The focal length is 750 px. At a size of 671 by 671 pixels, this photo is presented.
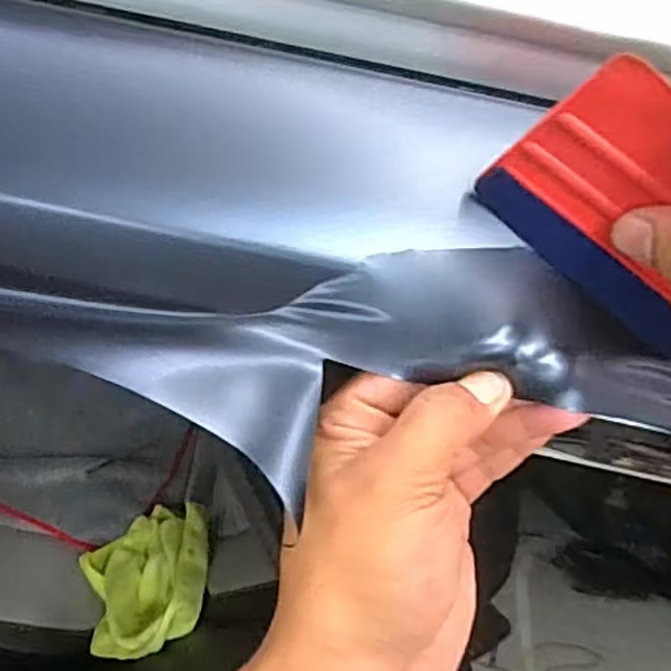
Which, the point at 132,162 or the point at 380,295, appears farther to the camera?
the point at 132,162

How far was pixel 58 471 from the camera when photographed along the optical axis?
3.708 feet

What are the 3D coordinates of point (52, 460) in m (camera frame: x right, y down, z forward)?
(-0.443, 0.194, 1.131)

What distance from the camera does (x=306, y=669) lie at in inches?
9.14

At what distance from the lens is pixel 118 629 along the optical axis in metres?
0.952

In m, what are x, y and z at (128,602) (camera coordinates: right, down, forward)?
(-0.278, 0.356, 0.980)

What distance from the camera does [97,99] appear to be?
18.47 inches

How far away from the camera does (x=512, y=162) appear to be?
0.256 m

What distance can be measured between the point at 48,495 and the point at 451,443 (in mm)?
1019

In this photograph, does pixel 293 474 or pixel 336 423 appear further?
pixel 336 423

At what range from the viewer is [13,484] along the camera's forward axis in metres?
1.096

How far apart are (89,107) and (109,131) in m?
0.020

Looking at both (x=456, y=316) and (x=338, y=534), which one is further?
(x=456, y=316)

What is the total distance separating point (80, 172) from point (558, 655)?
1.721 metres

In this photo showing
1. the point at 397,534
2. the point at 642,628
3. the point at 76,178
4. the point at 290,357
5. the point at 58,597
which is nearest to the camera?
the point at 397,534

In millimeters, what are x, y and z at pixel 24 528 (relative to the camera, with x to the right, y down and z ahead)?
(-472, 291, 1092)

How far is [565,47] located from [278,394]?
0.546 ft

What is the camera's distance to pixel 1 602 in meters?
1.059

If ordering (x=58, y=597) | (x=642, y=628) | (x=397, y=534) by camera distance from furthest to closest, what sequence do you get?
(x=642, y=628), (x=58, y=597), (x=397, y=534)

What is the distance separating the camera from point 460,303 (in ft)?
0.888

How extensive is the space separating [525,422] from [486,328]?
0.036m

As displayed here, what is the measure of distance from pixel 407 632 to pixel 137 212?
0.378 meters

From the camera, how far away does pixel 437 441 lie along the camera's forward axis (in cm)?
24.2
